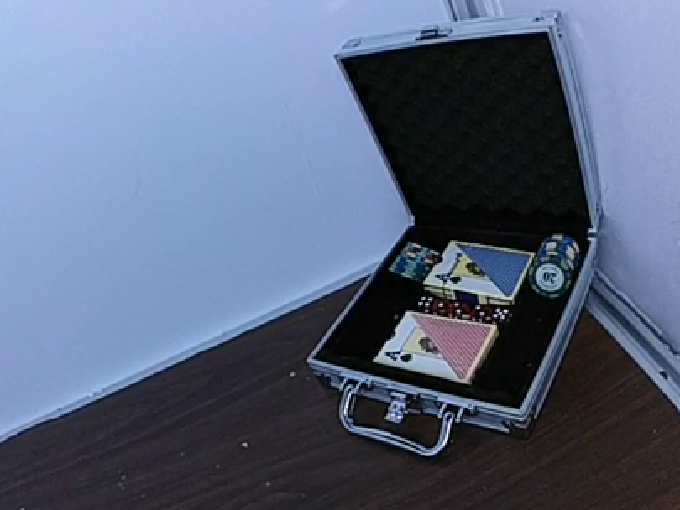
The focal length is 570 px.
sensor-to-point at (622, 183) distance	0.443 meters
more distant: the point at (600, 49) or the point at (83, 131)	the point at (83, 131)
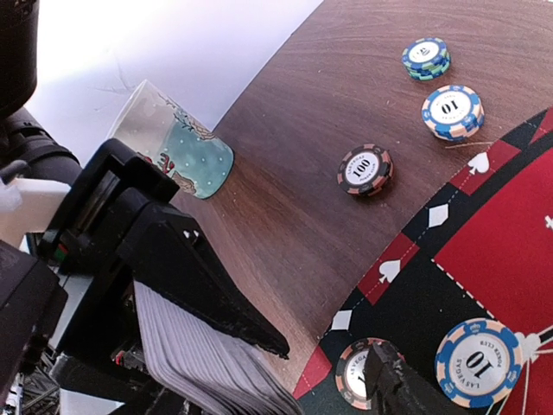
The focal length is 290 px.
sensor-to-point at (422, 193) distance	0.168 meters
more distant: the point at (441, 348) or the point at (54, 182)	the point at (441, 348)
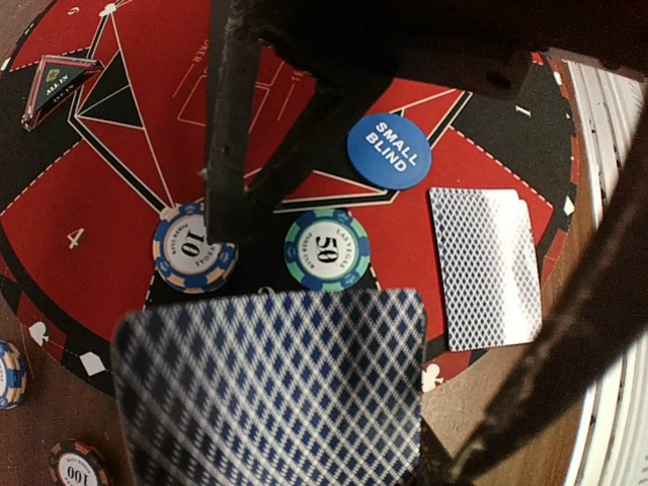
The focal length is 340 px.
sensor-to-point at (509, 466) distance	0.156 meters
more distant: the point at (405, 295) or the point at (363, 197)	the point at (363, 197)
